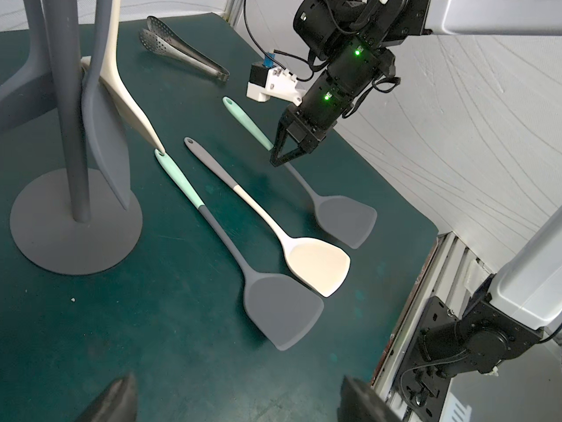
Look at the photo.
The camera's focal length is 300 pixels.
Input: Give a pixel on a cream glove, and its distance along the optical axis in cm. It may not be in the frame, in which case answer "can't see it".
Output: can't see it
Input: Report fingertip-to-spatula at 346,218 range. (in cm) Digits only. It may not be in the frame, in which case answer "can't see it".
Output: 44.7
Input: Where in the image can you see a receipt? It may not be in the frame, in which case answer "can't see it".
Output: can't see it
